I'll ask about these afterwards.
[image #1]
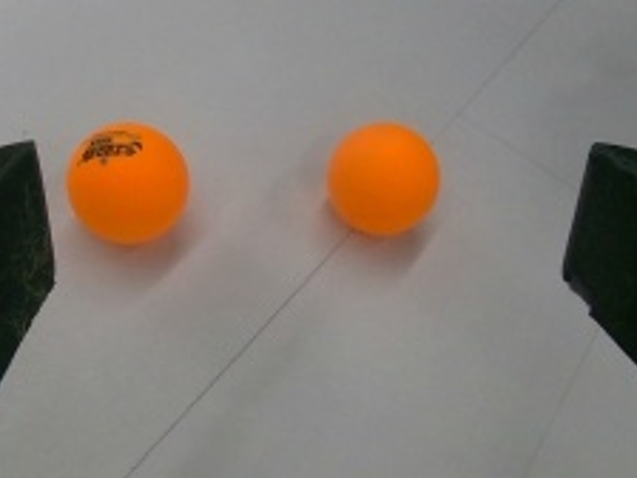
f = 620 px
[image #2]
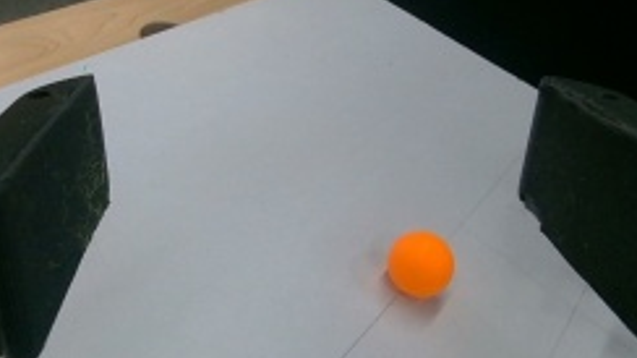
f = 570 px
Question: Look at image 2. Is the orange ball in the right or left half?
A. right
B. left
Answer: A.

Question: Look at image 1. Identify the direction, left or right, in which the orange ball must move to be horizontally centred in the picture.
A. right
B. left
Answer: A.

